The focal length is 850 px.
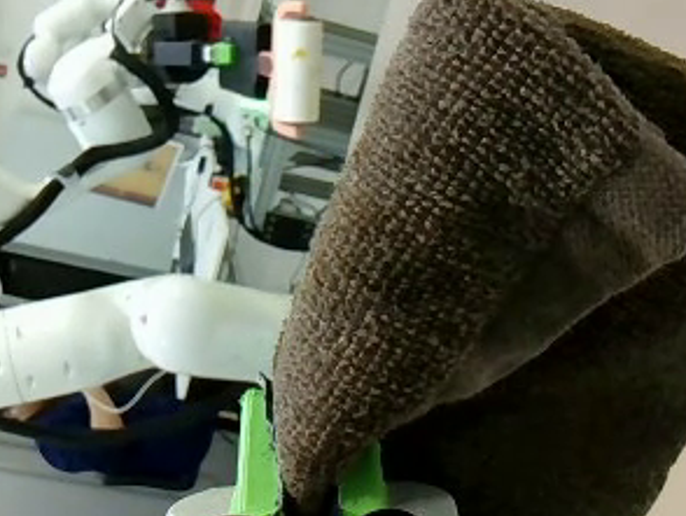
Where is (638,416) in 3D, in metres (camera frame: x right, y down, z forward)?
(0.050, 0.027, 0.137)

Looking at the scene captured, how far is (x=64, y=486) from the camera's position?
4.004 metres

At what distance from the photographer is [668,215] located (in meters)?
0.106

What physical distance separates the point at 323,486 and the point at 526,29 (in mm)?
67

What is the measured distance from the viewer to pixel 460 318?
0.108 m

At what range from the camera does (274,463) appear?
12.5 cm

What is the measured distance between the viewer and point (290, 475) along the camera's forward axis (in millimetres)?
118

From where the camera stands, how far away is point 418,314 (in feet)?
0.353

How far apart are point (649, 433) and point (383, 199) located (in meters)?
0.069

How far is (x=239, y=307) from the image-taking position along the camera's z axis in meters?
0.912

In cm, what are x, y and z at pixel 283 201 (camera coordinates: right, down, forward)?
(-17.4, -16.3, 249.7)

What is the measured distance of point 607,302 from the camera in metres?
0.126

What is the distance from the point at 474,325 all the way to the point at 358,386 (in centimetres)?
1.7

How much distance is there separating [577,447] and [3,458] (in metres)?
4.358

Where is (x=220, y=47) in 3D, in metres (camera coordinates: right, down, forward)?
(-0.135, -0.233, 0.924)

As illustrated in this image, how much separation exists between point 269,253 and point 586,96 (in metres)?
2.433

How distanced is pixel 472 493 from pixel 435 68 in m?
0.073

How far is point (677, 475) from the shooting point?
431 mm
